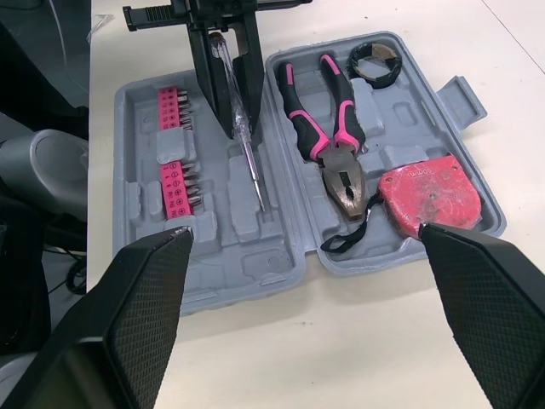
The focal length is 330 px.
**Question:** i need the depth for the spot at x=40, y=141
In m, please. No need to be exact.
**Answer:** 0.35 m

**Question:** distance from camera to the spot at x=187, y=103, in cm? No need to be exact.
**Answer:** 28 cm

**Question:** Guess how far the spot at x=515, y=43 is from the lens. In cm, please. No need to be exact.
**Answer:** 30 cm

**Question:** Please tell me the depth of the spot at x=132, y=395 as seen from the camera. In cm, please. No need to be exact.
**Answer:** 6 cm

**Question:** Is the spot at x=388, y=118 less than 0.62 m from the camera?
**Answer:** yes

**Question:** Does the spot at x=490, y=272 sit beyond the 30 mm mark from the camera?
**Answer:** yes

